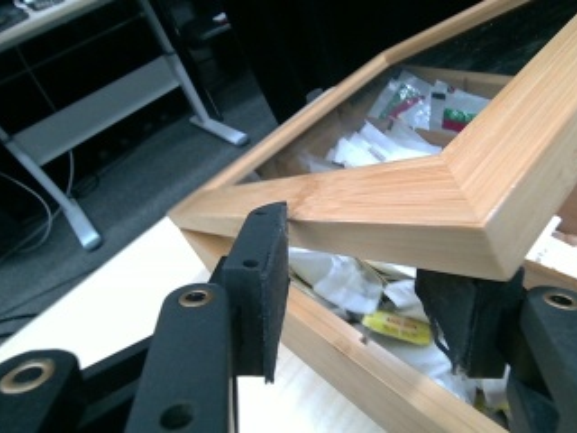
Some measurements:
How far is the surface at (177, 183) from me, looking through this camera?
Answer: 67.1 inches
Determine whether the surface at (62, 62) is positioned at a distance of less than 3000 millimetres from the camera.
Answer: yep
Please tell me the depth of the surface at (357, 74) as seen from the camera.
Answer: 12.6 inches
